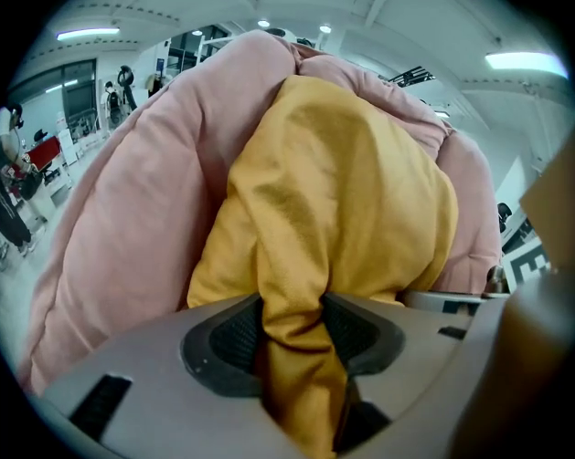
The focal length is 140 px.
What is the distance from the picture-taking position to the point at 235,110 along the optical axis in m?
0.123

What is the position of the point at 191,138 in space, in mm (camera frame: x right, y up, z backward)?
(-100, 95, -111)

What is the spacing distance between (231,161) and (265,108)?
0.271 feet

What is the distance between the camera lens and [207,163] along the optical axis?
0.443ft

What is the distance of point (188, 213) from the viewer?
0.397ft

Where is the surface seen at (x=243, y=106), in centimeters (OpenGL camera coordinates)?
(-5.2, 14.5, -12.6)

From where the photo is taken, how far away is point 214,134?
0.407 feet

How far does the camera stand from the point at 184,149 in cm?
10.8

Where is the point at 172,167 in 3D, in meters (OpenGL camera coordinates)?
(-0.107, 0.058, -0.101)

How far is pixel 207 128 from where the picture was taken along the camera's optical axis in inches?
4.63

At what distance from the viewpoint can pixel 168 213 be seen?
9.9 centimetres

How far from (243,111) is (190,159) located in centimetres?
8.2

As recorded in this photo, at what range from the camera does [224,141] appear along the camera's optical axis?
5.19 inches

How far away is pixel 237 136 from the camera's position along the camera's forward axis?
136 millimetres
